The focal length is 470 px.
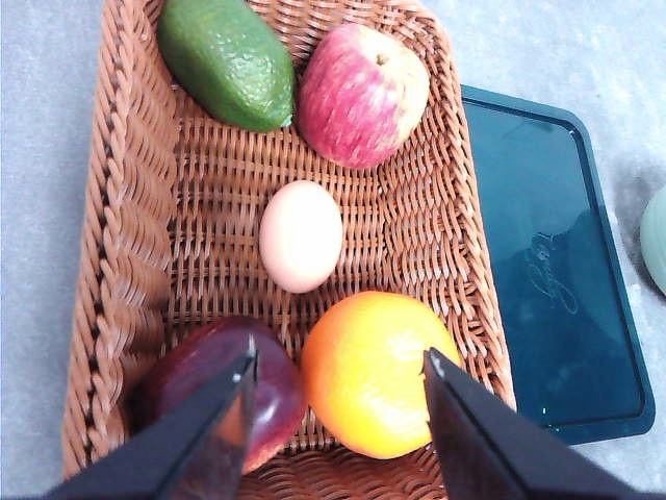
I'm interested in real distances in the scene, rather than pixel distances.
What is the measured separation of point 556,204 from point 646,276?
11.1cm

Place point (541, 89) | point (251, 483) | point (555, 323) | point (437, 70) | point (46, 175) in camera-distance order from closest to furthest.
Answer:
1. point (251, 483)
2. point (46, 175)
3. point (437, 70)
4. point (555, 323)
5. point (541, 89)

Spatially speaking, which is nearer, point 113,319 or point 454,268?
point 113,319

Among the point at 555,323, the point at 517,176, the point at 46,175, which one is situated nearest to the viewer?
the point at 46,175

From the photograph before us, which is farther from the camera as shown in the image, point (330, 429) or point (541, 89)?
point (541, 89)

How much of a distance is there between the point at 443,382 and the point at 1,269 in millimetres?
218

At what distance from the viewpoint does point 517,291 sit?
34.8cm

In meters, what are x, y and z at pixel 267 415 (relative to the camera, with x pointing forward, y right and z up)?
(0.184, -0.031, -0.064)

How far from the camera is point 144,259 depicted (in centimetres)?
21.0

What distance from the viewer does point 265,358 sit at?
7.50 inches

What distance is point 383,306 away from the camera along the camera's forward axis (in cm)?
22.4

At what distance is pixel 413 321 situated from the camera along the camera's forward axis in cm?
22.3

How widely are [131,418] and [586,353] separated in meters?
0.31

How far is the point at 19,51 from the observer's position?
0.26 metres

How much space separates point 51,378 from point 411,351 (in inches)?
6.49

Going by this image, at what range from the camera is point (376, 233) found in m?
0.30

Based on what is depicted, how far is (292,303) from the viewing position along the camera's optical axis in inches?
10.41

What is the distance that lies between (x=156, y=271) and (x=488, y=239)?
23.4 centimetres

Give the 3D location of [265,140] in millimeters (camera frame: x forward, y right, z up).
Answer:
(291, -50, 67)

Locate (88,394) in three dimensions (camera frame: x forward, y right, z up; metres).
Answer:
(0.167, -0.090, -0.051)

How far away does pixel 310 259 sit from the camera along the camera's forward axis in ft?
0.78

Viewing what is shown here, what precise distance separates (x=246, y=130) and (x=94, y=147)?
0.346ft

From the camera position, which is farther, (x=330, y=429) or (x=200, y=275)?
(x=200, y=275)
